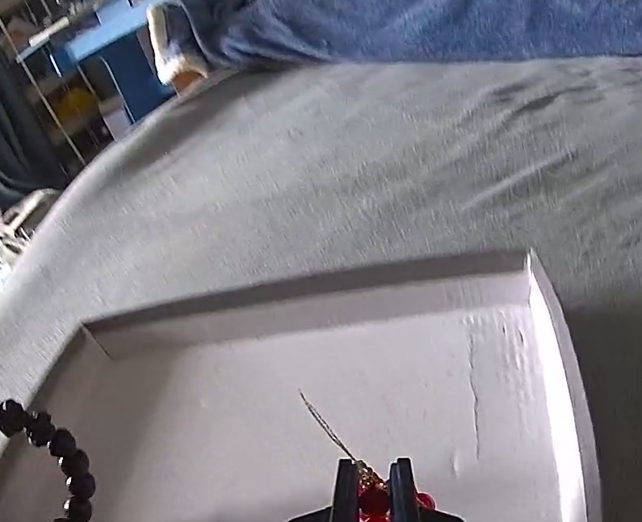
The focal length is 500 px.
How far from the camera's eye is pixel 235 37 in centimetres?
90.6

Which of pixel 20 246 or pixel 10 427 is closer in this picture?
pixel 10 427

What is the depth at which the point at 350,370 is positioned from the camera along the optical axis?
24.4 cm

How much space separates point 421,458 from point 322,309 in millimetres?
103

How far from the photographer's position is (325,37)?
85.6cm

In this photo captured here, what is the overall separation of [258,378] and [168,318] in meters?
0.07

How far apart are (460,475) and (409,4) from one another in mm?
813

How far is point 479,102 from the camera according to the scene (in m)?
0.51

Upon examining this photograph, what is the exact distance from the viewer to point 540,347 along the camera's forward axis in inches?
8.32

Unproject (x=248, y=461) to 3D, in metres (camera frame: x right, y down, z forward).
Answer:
(-0.036, 0.093, 0.220)

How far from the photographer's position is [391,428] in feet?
0.68

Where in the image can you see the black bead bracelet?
[45,482]

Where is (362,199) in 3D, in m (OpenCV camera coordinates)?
(0.033, -0.050, 0.400)

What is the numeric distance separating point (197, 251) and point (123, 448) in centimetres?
20.1

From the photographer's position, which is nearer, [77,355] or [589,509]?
[589,509]

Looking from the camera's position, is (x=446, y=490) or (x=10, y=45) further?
(x=10, y=45)

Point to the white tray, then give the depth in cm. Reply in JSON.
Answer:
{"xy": [570, 385], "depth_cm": 15.9}

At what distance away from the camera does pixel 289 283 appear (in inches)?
10.47

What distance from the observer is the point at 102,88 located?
1980mm
